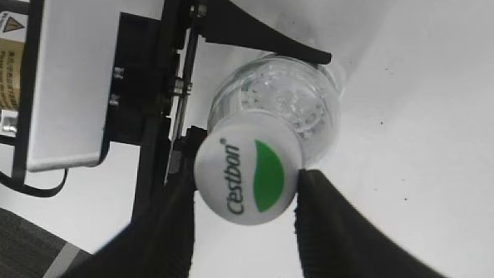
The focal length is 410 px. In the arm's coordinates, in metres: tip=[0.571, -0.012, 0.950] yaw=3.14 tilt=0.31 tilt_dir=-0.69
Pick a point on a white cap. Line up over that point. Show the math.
White cap: at (248, 171)
Going straight down, the gripper lands at: (246, 202)
Offset right in the picture ~ 0.002 m
Offset up in the picture ~ 0.012 m
Picture right, in the arm's axes = (cos(yaw), sin(yaw)) = (cos(3.14), sin(3.14)) = (-1.000, 0.002)
Picture up, in the arm's axes = (-sin(yaw), cos(yaw)) = (-0.002, -1.000)
Move = offset right * picture right + offset up * picture up = 0.002 * (-1.000, 0.002) + 0.012 * (-0.002, -1.000) = (-0.002, -0.012) m
Goal = tip + move = (0.571, -0.012) + (-0.002, -0.012) = (0.569, -0.024) m
Length of the move = sqrt((-0.002)**2 + (-0.012)**2) = 0.012 m
Lined up to begin with (within 0.02 m)? 0.012 < 0.02, so yes
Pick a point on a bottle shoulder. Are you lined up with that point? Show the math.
Bottle shoulder: at (293, 102)
Going straight down, the gripper lands at: (246, 202)
Offset right in the picture ~ 0.008 m
Offset up in the picture ~ 0.018 m
Picture right, in the arm's axes = (cos(yaw), sin(yaw)) = (cos(3.14), sin(3.14)) = (-1.000, 0.002)
Picture up, in the arm's axes = (-sin(yaw), cos(yaw)) = (-0.002, -1.000)
Move = offset right * picture right + offset up * picture up = 0.008 * (-1.000, 0.002) + 0.018 * (-0.002, -1.000) = (-0.008, -0.018) m
Goal = tip + move = (0.571, -0.012) + (-0.008, -0.018) = (0.563, -0.030) m
Length of the move = sqrt((-0.008)**2 + (-0.018)**2) = 0.01970 m
Lined up (within 0.02 m)? 0.01970 < 0.02, so yes
